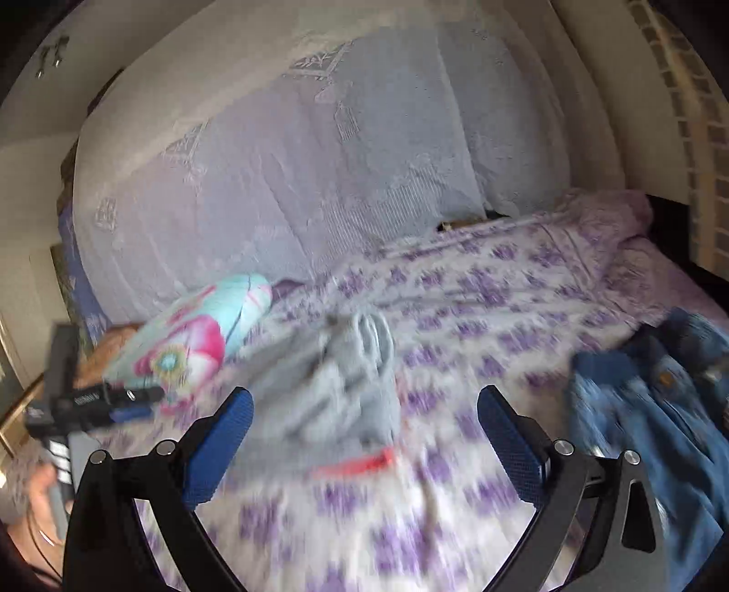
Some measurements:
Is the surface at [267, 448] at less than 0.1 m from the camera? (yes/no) No.
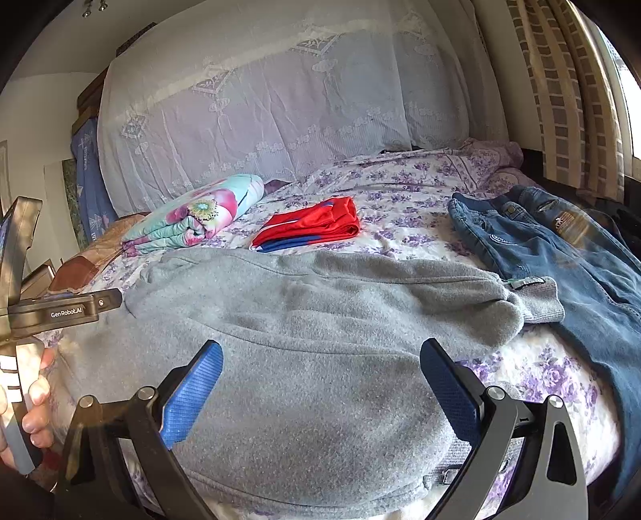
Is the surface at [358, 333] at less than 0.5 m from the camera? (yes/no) Yes.
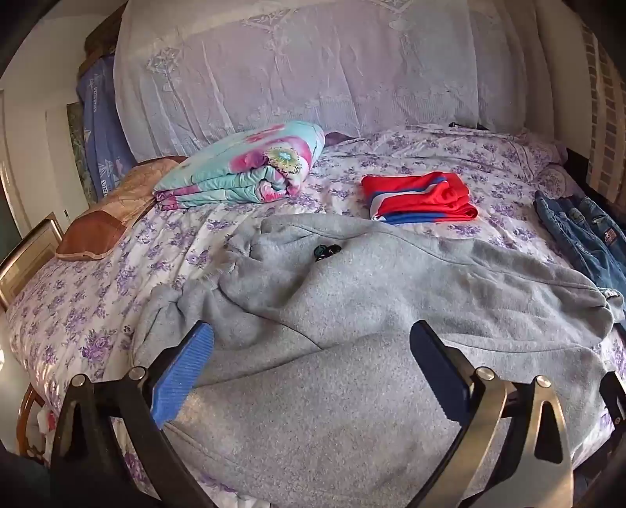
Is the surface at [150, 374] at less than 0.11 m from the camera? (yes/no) Yes.
